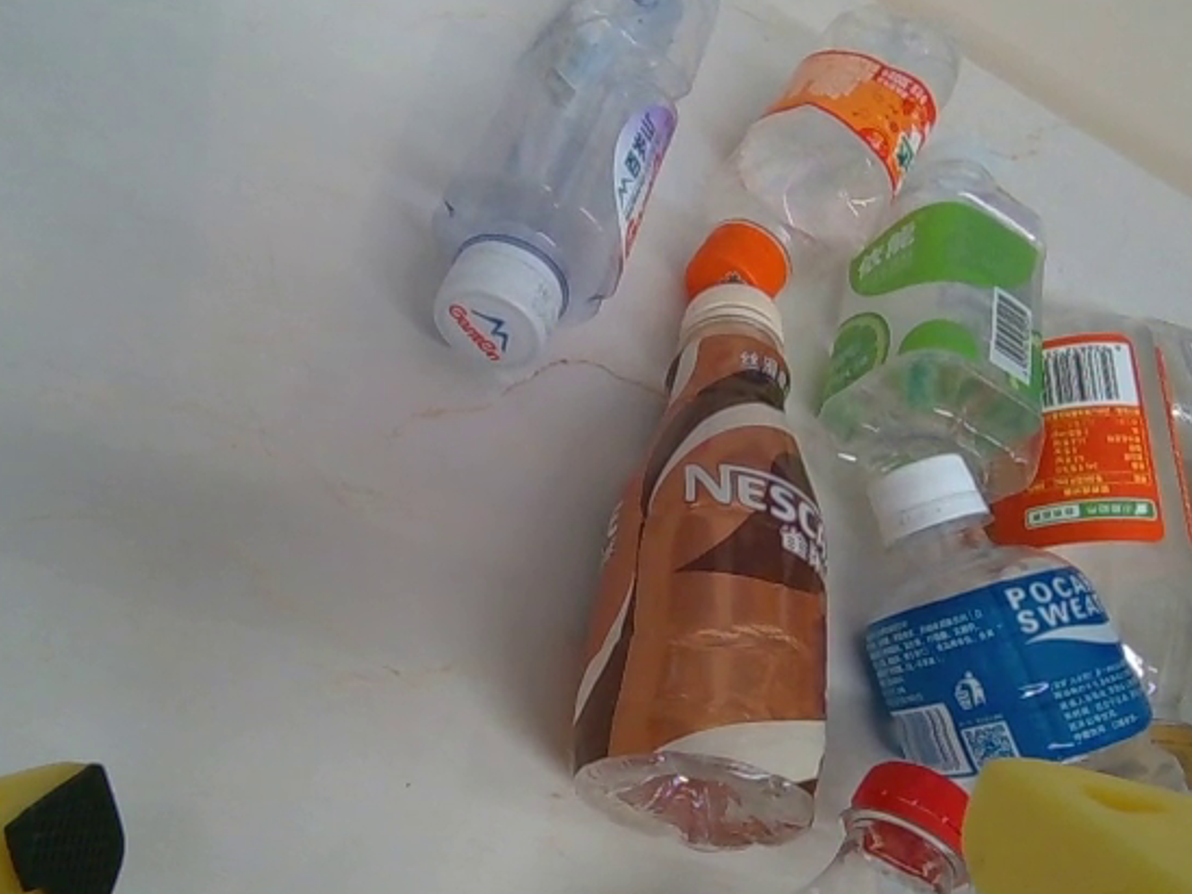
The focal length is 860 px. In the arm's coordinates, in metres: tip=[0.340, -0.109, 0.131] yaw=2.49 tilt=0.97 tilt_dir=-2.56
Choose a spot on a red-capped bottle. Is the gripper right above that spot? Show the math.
Red-capped bottle: pixel (908, 799)
Where the gripper would land: (313, 846)
Gap right in the image: about 0.136 m
Gap up in the image: about 0.011 m
Image right, in the arm's axes = (cos(yaw), sin(yaw)) = (cos(2.49), sin(2.49)) = (-0.795, 0.606)
Image up, in the arm's axes = (-sin(yaw), cos(yaw)) = (-0.606, -0.795)
Move = gap right * image right + gap up * image up = 0.136 * (-0.795, 0.606) + 0.011 * (-0.606, -0.795) = (-0.115, 0.074) m
Target = tip + move = (0.340, -0.109) + (-0.115, 0.074) = (0.225, -0.035) m
Distance to move = sqrt((-0.115)^2 + 0.074^2) = 0.137 m
Lined up (within 0.02 m)? 0.137 >= 0.02, so no
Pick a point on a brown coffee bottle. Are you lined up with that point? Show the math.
Brown coffee bottle: pixel (708, 599)
Where the gripper would land: (313, 846)
Gap right in the image: about 0.069 m
Gap up in the image: about 0.049 m
Image right, in the arm's axes = (cos(yaw), sin(yaw)) = (cos(2.49), sin(2.49)) = (-0.795, 0.606)
Image up, in the arm's axes = (-sin(yaw), cos(yaw)) = (-0.606, -0.795)
Move = gap right * image right + gap up * image up = 0.069 * (-0.795, 0.606) + 0.049 * (-0.606, -0.795) = (-0.085, 0.003) m
Target = tip + move = (0.340, -0.109) + (-0.085, 0.003) = (0.255, -0.106) m
Distance to move = sqrt((-0.085)^2 + 0.003^2) = 0.085 m
Lined up (within 0.02 m)? 0.085 >= 0.02, so no
